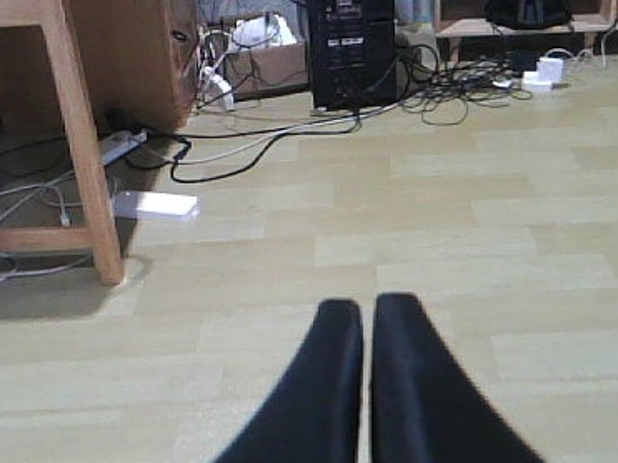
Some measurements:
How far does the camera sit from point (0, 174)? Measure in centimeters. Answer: The camera is 221.9 cm from point (0, 174).
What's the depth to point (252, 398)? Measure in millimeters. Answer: 1452 mm, roughly.
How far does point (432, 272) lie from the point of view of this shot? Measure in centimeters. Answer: Its depth is about 171.4 cm.
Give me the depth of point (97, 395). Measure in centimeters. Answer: Somewhere near 149.4 cm.
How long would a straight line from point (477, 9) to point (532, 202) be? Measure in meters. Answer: 1.138 m or so.
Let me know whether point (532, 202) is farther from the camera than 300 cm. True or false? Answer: false
